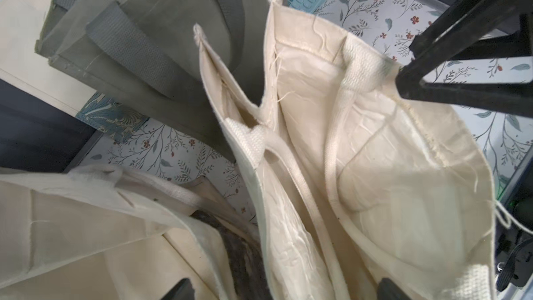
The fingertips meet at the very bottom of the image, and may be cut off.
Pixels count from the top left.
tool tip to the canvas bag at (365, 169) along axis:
0.151 meters
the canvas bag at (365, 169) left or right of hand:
right
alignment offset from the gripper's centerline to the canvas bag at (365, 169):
right by 0.087 meters and down by 0.027 meters
